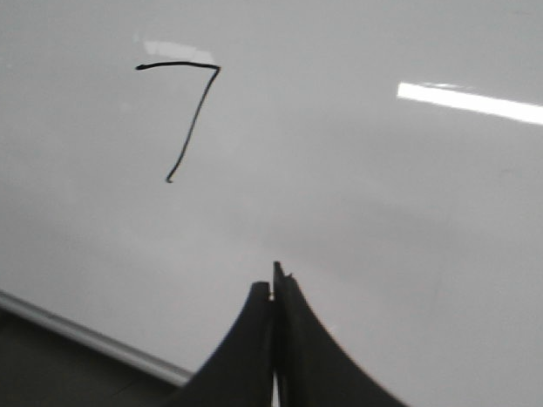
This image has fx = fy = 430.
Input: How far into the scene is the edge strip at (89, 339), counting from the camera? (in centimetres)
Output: 40.9
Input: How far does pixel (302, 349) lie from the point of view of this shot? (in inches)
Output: 3.1
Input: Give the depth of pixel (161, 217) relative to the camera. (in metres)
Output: 0.385
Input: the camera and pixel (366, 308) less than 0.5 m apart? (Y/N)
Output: Y
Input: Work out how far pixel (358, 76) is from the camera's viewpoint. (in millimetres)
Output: 323
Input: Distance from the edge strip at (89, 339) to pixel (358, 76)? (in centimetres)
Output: 33.8
